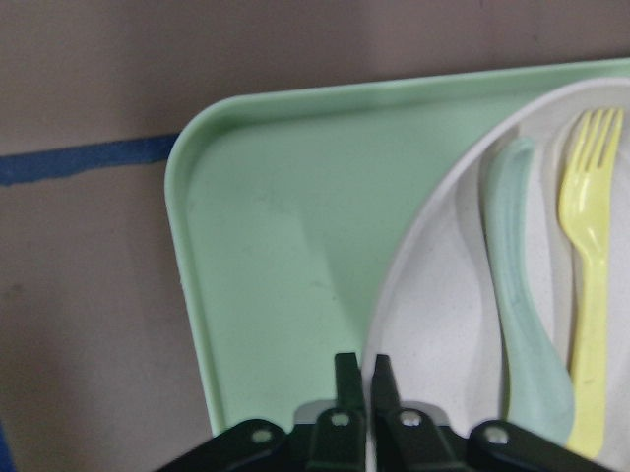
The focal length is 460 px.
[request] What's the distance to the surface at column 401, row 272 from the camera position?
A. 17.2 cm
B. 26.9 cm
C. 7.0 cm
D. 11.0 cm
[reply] A
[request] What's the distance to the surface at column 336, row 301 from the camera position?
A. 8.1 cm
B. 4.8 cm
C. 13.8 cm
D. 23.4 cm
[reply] D
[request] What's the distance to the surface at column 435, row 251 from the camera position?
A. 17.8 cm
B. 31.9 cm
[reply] A
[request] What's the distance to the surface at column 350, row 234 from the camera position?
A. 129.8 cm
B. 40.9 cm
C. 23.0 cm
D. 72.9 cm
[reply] C
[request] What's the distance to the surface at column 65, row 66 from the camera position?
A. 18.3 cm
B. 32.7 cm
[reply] A
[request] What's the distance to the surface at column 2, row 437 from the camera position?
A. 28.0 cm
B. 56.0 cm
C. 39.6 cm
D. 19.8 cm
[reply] D
